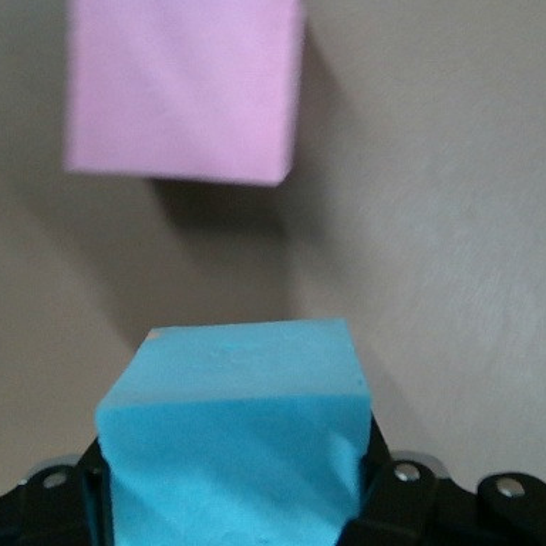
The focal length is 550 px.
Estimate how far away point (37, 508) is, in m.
0.102
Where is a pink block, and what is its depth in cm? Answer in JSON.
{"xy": [185, 53], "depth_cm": 15.5}
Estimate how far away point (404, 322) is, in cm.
22.3
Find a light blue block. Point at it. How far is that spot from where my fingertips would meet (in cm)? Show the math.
Where the fingertips would meet: pixel (245, 418), depth: about 16.4 cm
Light blue block: pixel (236, 425), depth: about 12.3 cm
Forward = object depth - fingertip depth = 12.3 - 16.4 = -4.1 cm
Right of the fingertips: about 0.1 cm
Down from the fingertips: about -1.3 cm
Distance = sqrt(forward^2 + right^2 + down^2) = sqrt((-4.1)^2 + 0.1^2 + (-1.3)^2) = 4.3 cm
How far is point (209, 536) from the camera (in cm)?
12.7
